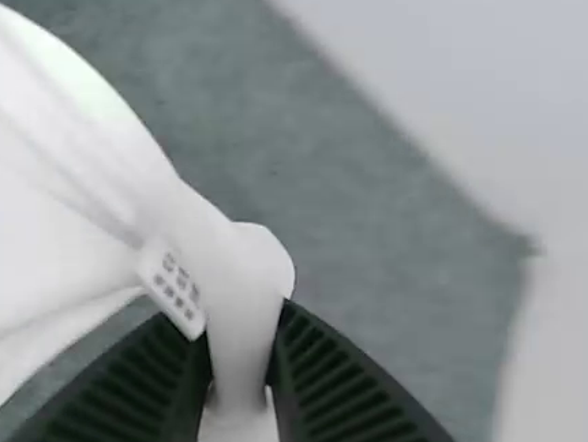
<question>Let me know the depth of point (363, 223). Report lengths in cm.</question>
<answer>It's about 47.8 cm away.</answer>
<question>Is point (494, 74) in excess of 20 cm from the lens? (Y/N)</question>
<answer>Y</answer>
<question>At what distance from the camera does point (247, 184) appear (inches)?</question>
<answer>That's 16.2 in.</answer>
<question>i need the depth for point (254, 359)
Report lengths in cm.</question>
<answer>Roughly 12.3 cm.</answer>
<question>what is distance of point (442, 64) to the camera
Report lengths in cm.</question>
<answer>Maybe 46.9 cm.</answer>
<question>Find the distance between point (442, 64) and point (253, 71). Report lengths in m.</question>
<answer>I get 0.148 m.</answer>
